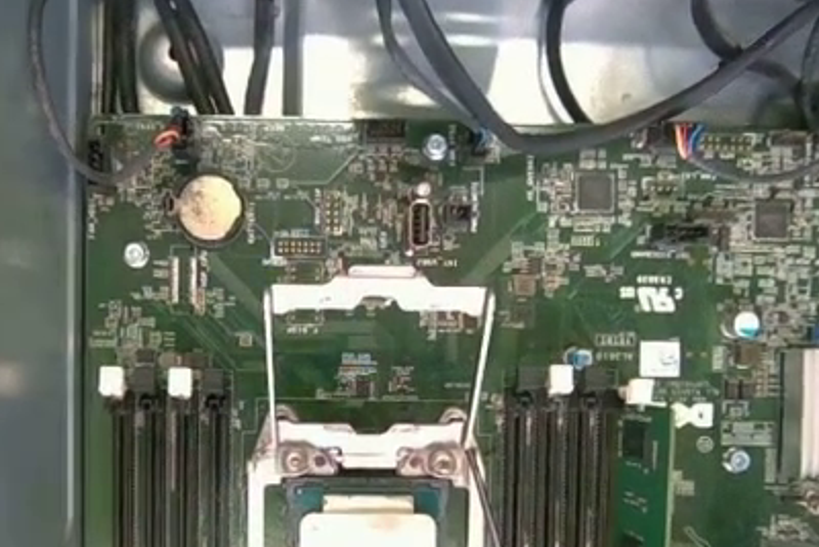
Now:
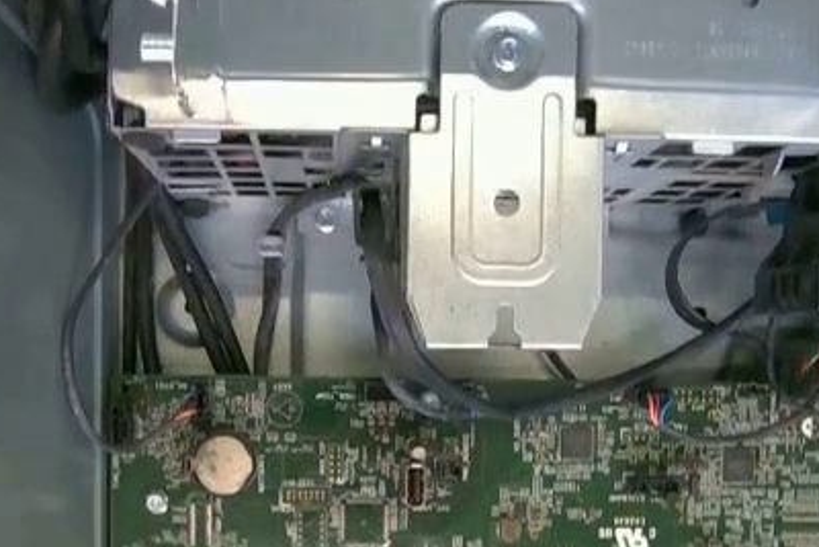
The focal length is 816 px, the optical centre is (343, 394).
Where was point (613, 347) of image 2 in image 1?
[633, 98]
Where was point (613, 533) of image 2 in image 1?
[635, 293]
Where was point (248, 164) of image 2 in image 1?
out of view
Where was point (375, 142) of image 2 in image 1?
out of view
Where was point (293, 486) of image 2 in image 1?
[286, 237]
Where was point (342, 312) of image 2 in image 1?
[340, 58]
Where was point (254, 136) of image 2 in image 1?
out of view
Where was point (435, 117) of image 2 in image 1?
out of view
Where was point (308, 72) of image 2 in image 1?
out of view
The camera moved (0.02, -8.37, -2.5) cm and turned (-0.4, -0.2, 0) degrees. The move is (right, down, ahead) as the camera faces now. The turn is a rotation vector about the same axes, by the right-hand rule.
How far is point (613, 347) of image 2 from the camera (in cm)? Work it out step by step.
Same point in image 1: (633, 98)
Lens distortion: small
With the camera's turn undone = (633, 98) rotated by (0.4, 0.2, 0) degrees = (637, 91)
Disparity in y = 91 - 347 = -256 px
Pixels from centre = 91 - 394 = -303 px
Depth = (focal length × move down - pixels from centre × move ahead) / disparity = (816 × (-8.37) - (-303) × (-2.5)) / (-256) = (-6829.92 - 757.5) / (-256) = -7587.42 / (-256) = 29.6 cm
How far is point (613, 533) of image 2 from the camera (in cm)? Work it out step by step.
Same point in image 1: (635, 293)
Lens distortion: small
With the camera's turn undone = (635, 293) rotated by (0.4, 0.2, 0) degrees = (638, 287)
Disparity in y = 287 - 533 = -246 px
Pixels from centre = 287 - 394 = -107 px
Depth = (focal length × move down - pixels from centre × move ahead) / disparity = (816 × (-8.37) - (-107) × (-2.5)) / (-246) = (-6829.92 - 267.5) / (-246) = -7097.42 / (-246) = 28.9 cm
